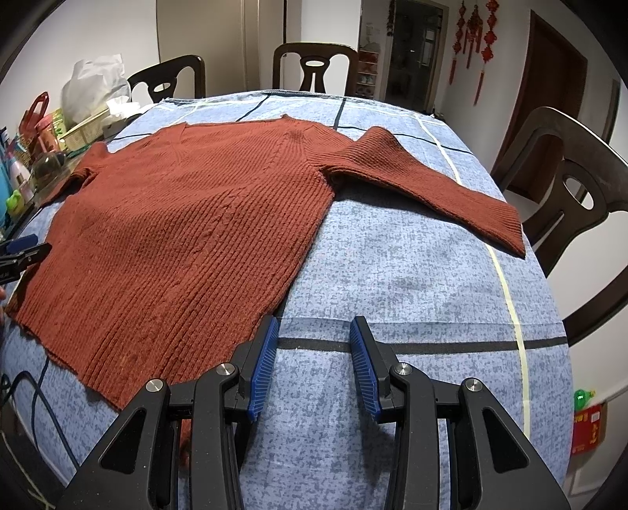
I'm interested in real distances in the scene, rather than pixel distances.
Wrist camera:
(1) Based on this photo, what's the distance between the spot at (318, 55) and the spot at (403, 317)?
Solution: approximately 1.213 meters
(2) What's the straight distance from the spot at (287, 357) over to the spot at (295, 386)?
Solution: approximately 0.016 meters
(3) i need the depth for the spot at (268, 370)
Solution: approximately 0.095 meters
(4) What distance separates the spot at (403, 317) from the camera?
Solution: approximately 0.127 meters
